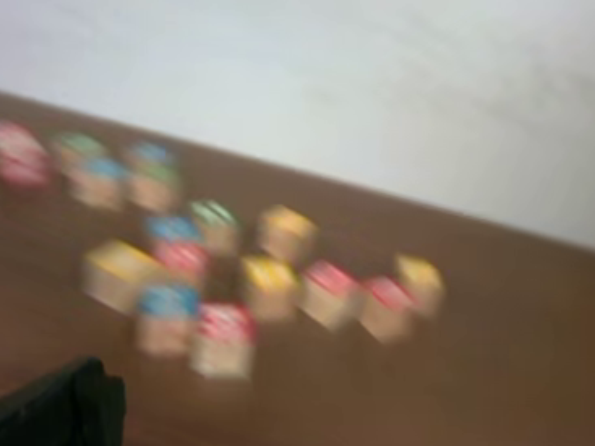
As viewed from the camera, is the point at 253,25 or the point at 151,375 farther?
the point at 253,25

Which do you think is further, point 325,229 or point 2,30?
point 2,30

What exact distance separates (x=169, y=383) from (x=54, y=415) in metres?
0.262

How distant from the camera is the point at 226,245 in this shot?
1.531ft

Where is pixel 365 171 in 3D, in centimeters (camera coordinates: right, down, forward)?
(8.4, -6.3, 62.8)

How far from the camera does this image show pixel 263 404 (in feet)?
1.089

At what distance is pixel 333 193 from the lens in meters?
0.612

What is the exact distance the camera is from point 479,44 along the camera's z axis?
533 millimetres

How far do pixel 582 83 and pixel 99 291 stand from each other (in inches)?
19.86

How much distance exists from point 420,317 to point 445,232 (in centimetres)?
17.1

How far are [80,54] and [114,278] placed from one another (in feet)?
1.224

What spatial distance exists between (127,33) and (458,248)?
44.0cm

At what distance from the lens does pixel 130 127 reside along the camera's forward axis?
2.164 feet

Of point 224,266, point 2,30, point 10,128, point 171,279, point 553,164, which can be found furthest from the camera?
point 2,30

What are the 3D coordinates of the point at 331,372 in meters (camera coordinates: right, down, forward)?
(0.025, 0.102, 0.365)

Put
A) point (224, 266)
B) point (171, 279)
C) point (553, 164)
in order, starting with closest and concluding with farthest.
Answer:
1. point (171, 279)
2. point (224, 266)
3. point (553, 164)

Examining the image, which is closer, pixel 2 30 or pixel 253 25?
pixel 253 25

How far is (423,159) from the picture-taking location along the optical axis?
60.6 cm

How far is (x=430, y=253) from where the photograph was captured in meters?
0.532

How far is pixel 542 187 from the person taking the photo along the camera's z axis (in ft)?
1.936

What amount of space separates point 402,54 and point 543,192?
0.769ft

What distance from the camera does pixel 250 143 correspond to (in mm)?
643

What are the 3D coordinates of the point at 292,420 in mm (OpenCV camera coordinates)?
(-2, 119, 325)
